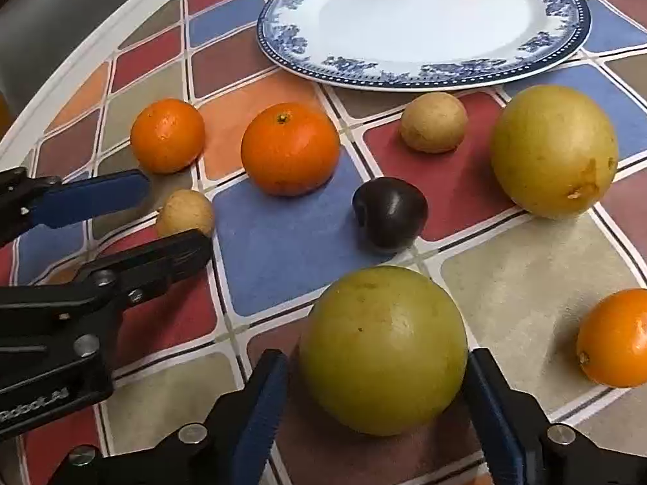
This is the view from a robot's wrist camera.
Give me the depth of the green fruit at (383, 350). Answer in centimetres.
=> 9.0 centimetres from the camera.
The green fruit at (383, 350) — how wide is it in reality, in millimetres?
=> About 43 millimetres across.
